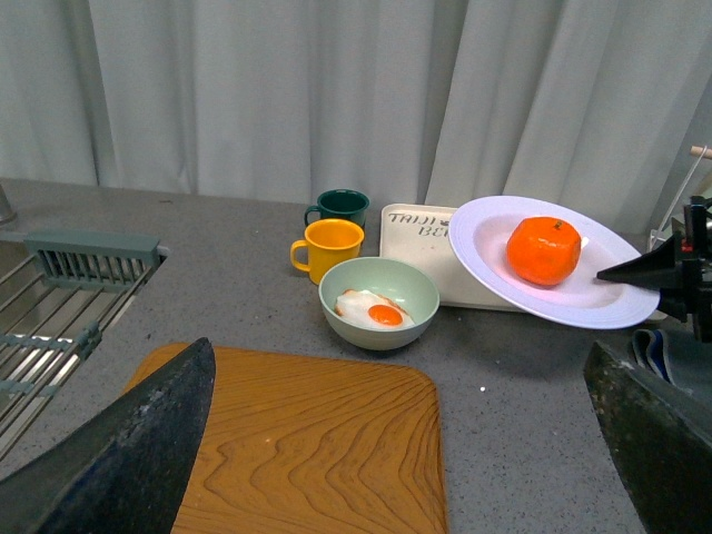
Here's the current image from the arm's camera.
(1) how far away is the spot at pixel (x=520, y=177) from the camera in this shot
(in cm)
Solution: Roughly 72.6 centimetres from the viewpoint.
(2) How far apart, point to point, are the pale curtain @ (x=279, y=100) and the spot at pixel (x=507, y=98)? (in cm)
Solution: Best guess: 35.2 centimetres.
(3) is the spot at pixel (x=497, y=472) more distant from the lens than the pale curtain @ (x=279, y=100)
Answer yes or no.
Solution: No.
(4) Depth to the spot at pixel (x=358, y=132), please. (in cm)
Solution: Roughly 71.8 centimetres.
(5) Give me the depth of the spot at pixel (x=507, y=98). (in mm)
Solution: It's about 674 millimetres away.
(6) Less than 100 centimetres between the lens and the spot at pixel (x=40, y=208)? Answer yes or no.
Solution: Yes.
